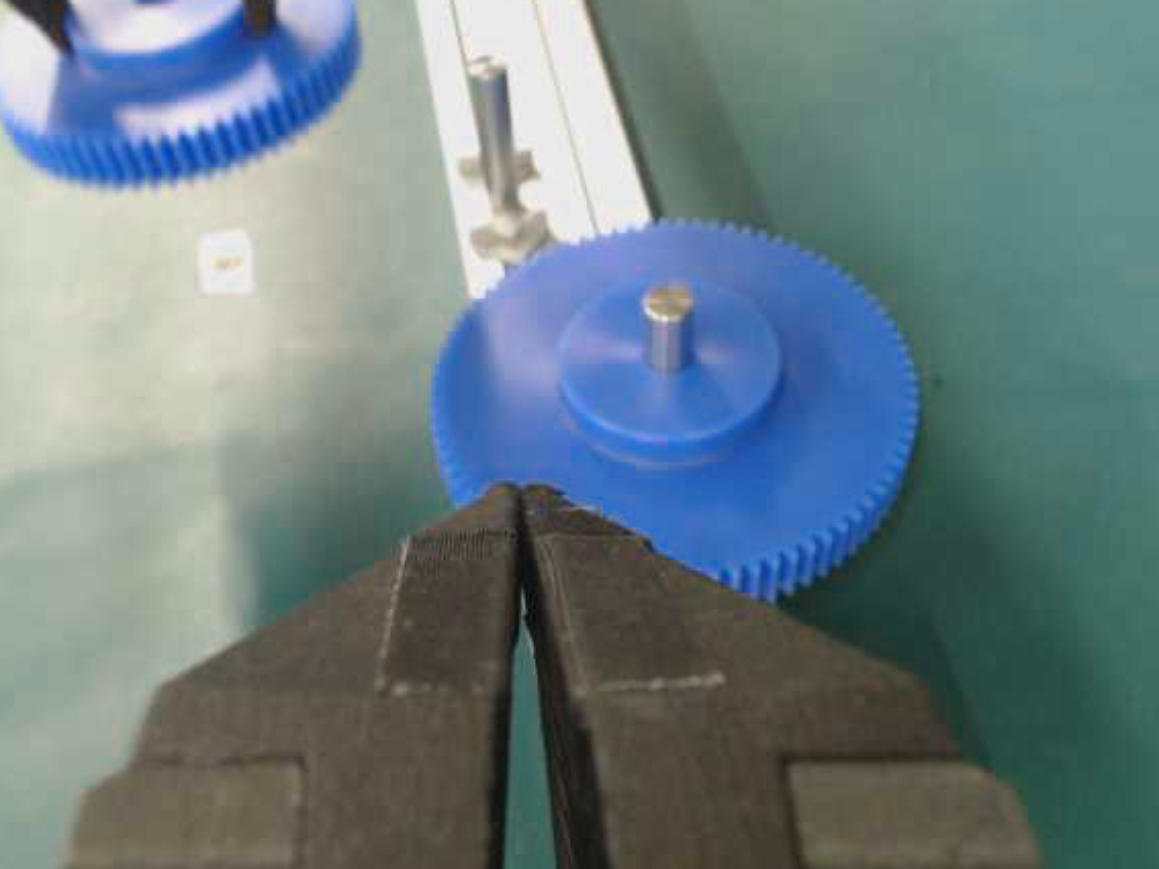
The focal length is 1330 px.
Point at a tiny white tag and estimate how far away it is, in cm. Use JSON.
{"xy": [223, 264], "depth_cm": 45.5}
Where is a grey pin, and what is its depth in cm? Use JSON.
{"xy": [669, 319], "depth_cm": 30.5}
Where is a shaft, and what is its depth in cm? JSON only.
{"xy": [489, 125], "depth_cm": 38.5}
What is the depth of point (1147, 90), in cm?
46.2
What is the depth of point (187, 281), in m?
0.452
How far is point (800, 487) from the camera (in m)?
0.306
